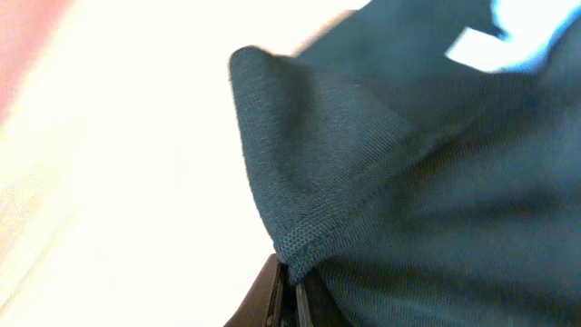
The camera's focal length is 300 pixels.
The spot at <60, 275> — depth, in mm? 356 mm
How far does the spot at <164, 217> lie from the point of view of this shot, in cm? 31.3 cm
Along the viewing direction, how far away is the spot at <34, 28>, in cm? 34.0 cm
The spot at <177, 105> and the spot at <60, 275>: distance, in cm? 26.2 cm
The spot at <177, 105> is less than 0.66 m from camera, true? Yes
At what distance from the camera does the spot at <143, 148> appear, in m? 0.314 m
